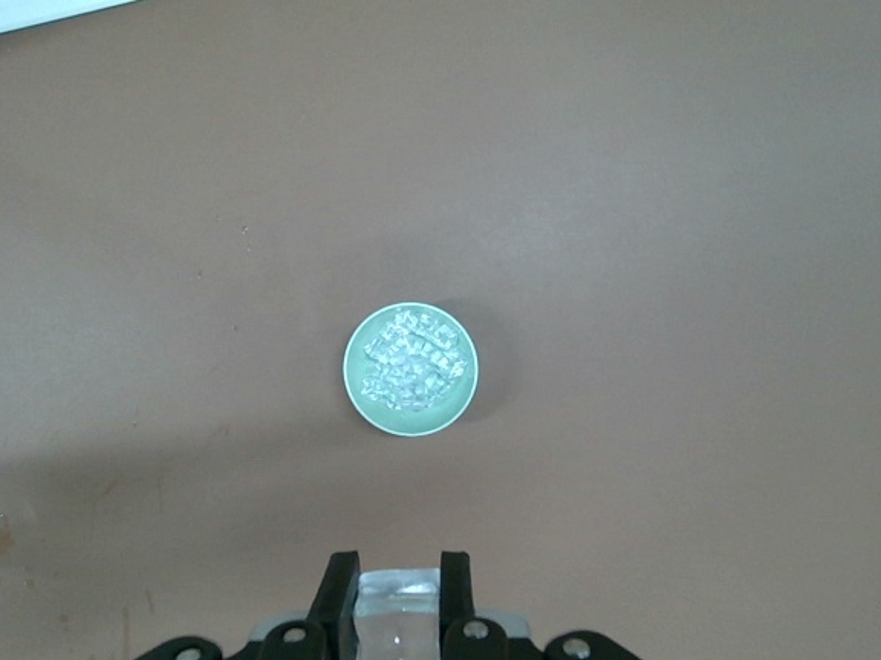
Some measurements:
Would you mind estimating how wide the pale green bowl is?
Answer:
Roughly 13.6cm.
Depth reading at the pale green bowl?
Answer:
Roughly 60.6cm.
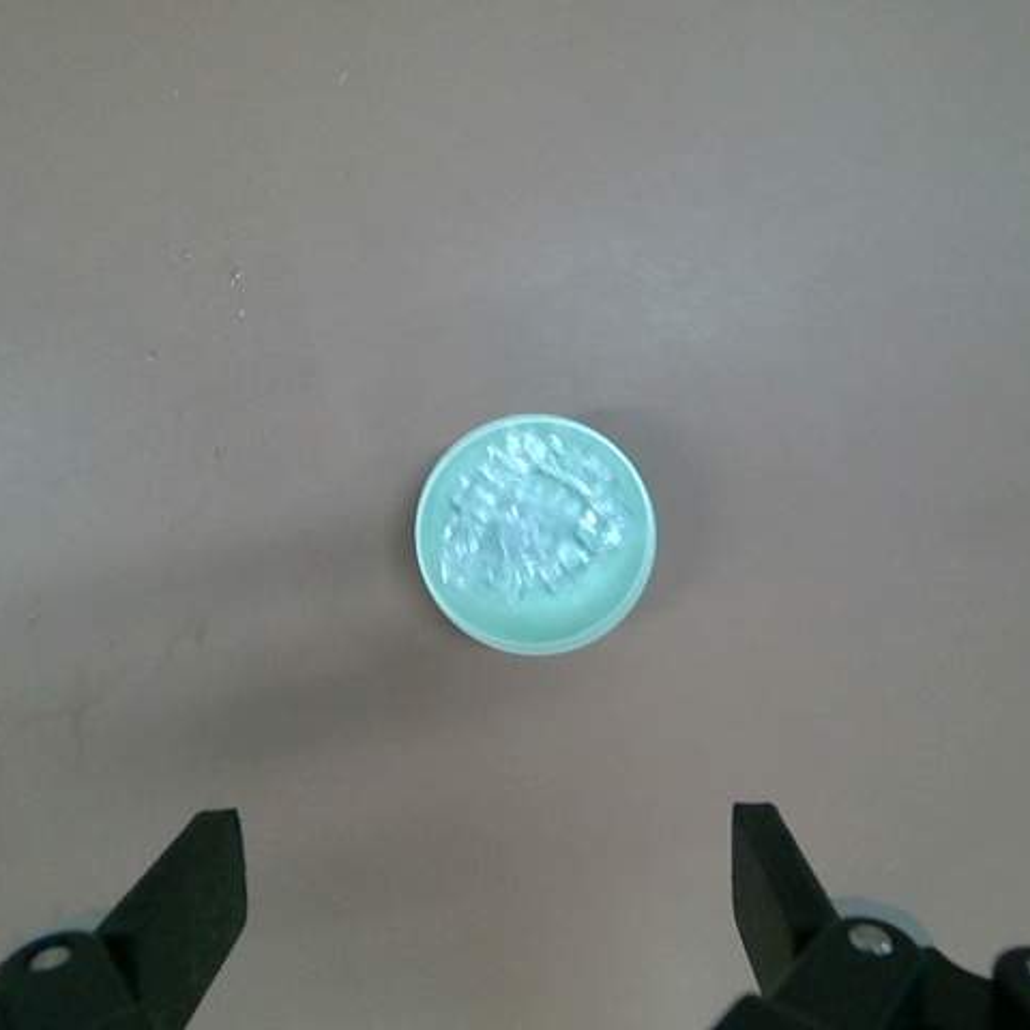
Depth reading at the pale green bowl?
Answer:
Roughly 49.1cm.
